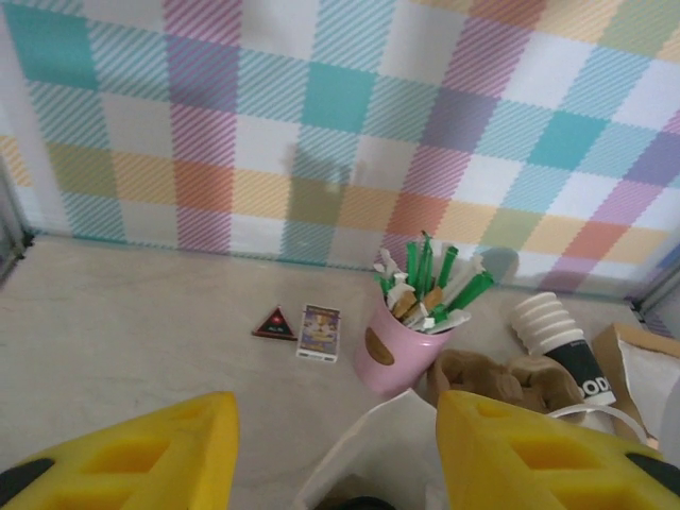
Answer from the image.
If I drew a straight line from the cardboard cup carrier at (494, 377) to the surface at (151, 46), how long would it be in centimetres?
61.9
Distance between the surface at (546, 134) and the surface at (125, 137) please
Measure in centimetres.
60.6
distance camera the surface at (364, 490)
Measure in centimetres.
37.8
